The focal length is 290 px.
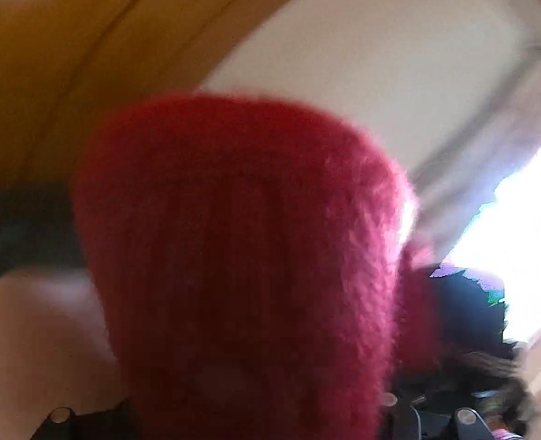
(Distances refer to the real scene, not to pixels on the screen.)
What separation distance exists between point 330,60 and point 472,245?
1141 mm

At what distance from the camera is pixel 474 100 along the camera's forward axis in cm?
116.2

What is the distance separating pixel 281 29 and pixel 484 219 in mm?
1343

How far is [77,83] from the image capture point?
492 mm

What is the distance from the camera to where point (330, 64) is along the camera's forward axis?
1133mm

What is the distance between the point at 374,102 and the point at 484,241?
3.005ft

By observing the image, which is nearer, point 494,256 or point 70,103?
point 70,103

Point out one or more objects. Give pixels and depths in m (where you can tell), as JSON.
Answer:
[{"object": "fuzzy red knit sweater", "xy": [242, 241]}, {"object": "white wall", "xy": [362, 60], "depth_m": 1.135}, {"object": "bright window", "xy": [538, 232]}]

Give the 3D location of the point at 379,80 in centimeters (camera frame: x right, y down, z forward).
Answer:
(50.7, -67.6, 116.9)

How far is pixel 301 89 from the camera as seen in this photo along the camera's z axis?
117.5cm

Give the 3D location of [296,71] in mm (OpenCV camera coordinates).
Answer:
(116, -673, 1162)

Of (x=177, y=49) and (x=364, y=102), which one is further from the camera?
(x=364, y=102)

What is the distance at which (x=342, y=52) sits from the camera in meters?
1.116

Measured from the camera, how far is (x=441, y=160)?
4.161 feet

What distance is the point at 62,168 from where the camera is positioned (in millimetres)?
616

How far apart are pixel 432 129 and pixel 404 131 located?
6.56 inches

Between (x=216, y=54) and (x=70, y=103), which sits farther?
(x=216, y=54)

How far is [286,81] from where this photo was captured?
1.179 m
